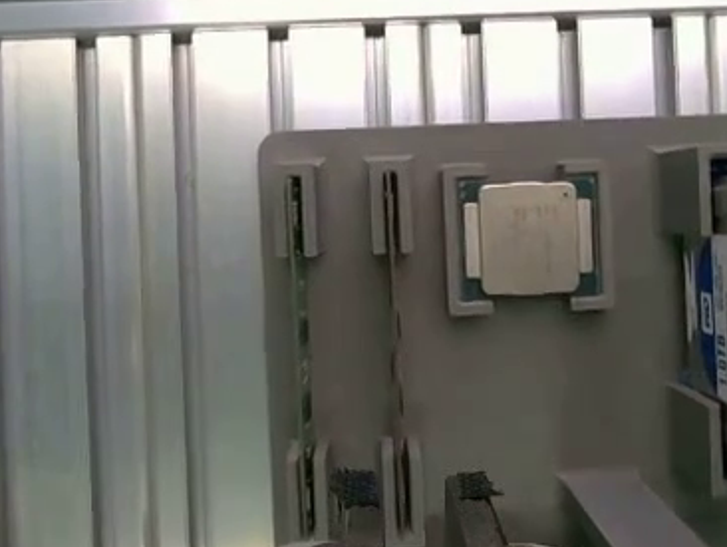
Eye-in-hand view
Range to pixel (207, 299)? 323 millimeters.
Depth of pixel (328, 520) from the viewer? 304 millimeters.
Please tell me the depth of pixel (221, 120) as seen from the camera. 319 millimeters.
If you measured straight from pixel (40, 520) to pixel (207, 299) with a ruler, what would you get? 114 millimeters.
